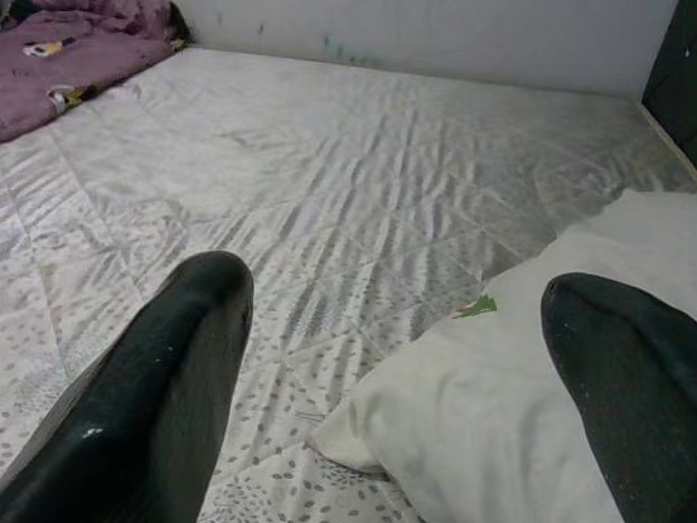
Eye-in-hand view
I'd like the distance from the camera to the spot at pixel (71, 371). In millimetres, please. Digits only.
535

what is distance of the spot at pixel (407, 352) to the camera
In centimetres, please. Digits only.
43.9

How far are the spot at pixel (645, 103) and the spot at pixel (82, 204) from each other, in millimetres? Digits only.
1300

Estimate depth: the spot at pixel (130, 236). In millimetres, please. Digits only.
728

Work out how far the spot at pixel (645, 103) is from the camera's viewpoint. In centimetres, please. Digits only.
126.3

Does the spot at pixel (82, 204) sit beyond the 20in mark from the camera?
yes

